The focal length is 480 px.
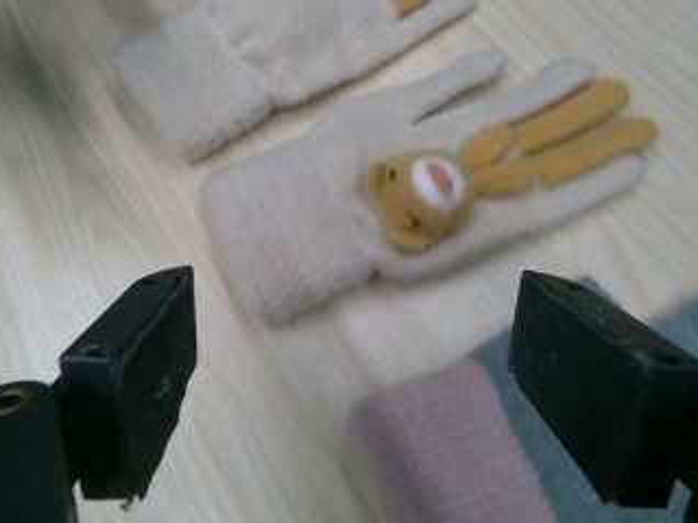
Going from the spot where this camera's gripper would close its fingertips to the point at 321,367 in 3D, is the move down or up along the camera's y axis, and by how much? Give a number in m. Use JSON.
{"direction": "down", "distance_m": 0.035}

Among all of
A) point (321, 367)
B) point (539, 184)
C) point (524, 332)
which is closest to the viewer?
point (524, 332)

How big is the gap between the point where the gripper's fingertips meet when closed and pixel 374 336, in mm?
84

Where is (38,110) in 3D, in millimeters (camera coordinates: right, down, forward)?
(-161, -79, 231)

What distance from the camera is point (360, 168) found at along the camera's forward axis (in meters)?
0.205

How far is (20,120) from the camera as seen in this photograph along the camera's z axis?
0.228 meters

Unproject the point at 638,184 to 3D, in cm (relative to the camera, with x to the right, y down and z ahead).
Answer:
(12.9, -3.5, 22.3)

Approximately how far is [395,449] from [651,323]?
119 mm

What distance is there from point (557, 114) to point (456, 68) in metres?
0.052

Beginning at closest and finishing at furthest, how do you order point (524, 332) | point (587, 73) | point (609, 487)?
point (609, 487), point (524, 332), point (587, 73)

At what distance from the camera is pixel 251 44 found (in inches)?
8.84

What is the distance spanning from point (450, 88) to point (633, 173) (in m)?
0.090

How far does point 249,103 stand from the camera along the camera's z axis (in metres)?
0.216

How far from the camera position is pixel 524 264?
20.7cm

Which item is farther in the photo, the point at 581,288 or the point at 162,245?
the point at 162,245

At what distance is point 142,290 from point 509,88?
22.0 centimetres

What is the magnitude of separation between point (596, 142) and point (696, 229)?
5.6 cm

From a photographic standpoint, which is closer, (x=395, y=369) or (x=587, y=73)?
(x=395, y=369)

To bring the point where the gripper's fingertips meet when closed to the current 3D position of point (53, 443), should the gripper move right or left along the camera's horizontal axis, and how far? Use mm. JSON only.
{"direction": "left", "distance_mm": 33}

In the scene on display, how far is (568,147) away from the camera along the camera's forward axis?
0.219 meters

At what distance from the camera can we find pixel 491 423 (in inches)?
6.48

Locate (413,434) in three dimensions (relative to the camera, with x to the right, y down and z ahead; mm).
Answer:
(21, 58, 160)

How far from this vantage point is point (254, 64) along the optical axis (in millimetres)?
224

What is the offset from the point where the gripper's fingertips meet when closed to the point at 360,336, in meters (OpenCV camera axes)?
(0.006, 0.024, 0.079)

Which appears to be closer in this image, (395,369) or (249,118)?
(395,369)

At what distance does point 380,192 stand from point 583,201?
91 millimetres

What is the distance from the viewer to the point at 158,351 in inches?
2.97
